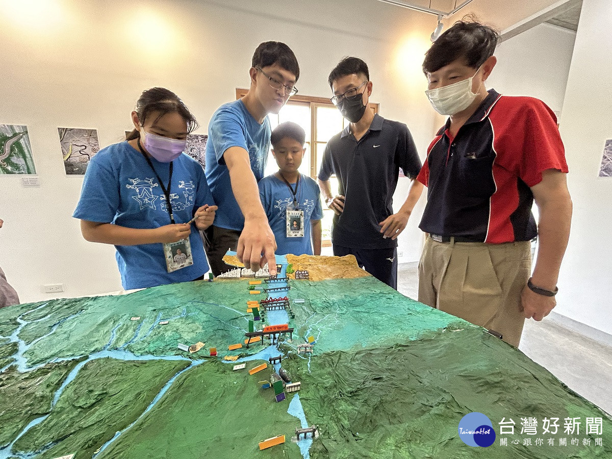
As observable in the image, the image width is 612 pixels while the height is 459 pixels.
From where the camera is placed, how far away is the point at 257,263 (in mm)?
754

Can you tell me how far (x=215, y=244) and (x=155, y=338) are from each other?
70 cm

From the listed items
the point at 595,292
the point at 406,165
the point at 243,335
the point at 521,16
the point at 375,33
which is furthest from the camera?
the point at 375,33

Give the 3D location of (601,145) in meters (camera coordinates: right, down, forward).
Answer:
(2.42, -0.69, 2.13)

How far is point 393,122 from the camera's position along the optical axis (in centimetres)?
161

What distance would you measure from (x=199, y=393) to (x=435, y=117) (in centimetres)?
434

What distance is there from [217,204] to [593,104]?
10.1ft

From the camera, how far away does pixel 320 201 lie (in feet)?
6.15

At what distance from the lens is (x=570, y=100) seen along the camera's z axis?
7.54ft

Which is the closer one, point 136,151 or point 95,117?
point 136,151

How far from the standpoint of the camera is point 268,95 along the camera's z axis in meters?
1.27

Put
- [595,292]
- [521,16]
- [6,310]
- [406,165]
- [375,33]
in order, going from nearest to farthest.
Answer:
[6,310] → [406,165] → [595,292] → [521,16] → [375,33]

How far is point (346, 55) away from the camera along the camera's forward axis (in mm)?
3301

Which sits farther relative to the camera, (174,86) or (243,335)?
(174,86)

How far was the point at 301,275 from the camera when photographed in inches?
53.6

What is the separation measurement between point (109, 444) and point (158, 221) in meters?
0.92

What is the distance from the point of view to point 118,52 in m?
2.56

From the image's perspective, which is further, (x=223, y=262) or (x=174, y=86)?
(x=174, y=86)

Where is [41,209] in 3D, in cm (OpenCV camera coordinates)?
(-265, -20, 261)

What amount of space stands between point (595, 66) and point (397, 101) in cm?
190

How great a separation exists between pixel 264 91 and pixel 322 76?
236 cm

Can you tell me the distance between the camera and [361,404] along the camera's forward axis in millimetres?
617

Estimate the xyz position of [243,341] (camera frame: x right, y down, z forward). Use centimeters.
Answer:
(-21, 37, 87)
